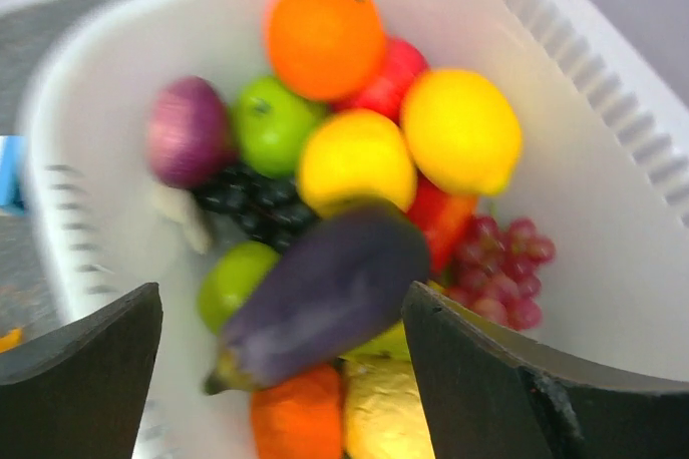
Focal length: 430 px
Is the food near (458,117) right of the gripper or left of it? right
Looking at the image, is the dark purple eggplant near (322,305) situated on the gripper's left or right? right
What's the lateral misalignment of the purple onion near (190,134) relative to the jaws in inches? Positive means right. -2.2
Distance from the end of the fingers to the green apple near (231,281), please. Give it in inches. 4.9
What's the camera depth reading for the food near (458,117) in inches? 9.7
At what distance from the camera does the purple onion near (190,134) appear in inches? 10.2
